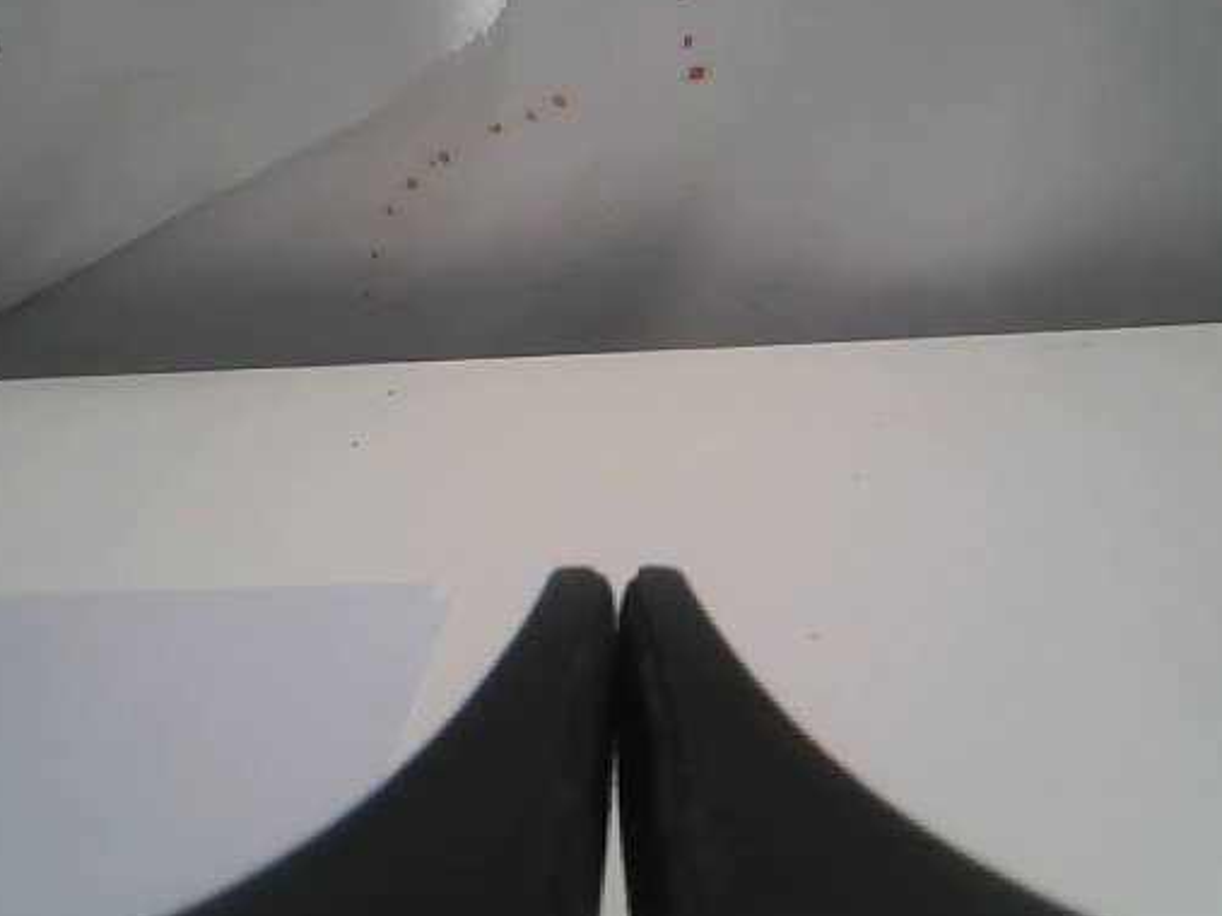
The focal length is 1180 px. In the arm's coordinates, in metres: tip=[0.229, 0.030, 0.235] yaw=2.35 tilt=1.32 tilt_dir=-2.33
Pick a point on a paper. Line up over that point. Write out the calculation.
Paper: pixel (61, 767)
Going straight down, the gripper lands: below the picture
Offset right in the picture: about -0.243 m
Offset up in the picture: about 0.223 m
Picture right, in the arm's axes = (cos(yaw), sin(yaw)) = (cos(2.35), sin(2.35)) = (-0.703, 0.711)
Picture up, in the arm's axes = (-sin(yaw), cos(yaw)) = (-0.711, -0.703)
Move = offset right * picture right + offset up * picture up = -0.243 * (-0.703, 0.711) + 0.223 * (-0.711, -0.703) = (0.012, -0.330) m
Goal = tip + move = (0.229, 0.030) + (0.012, -0.330) = (0.241, -0.300) m
Length of the move = sqrt(0.012^2 + (-0.330)^2) = 0.330 m
Lined up already (within 0.02 m)? 0.330 >= 0.02, so no
